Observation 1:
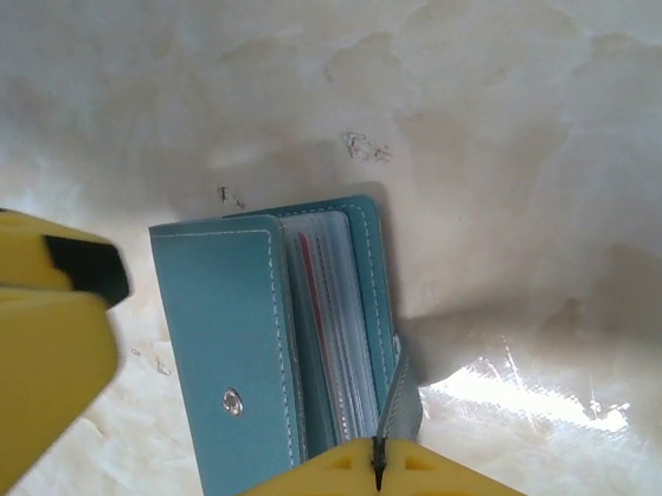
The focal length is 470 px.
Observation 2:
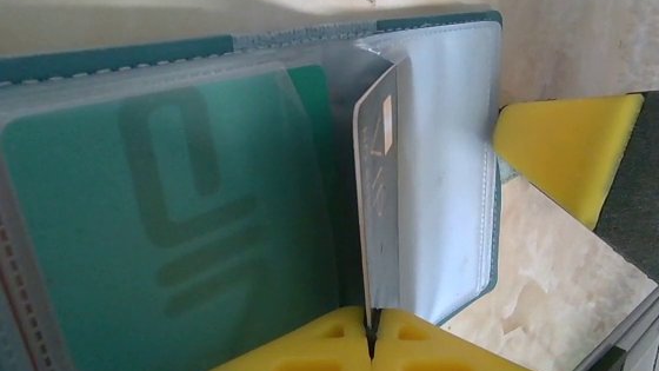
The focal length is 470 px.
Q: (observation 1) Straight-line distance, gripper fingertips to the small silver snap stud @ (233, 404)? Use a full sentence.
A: Distance from the claw tips to the small silver snap stud @ (233, 404) is estimated at 5.8 centimetres.
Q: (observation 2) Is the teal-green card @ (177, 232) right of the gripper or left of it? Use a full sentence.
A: Horizontally, the teal-green card @ (177, 232) is offset from the gripper to the left.
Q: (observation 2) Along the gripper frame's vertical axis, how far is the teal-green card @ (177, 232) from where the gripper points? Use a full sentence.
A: The TCP, moving up or down in the tool frame to center on the teal-green card @ (177, 232), needs to go 2.4 centimetres up.
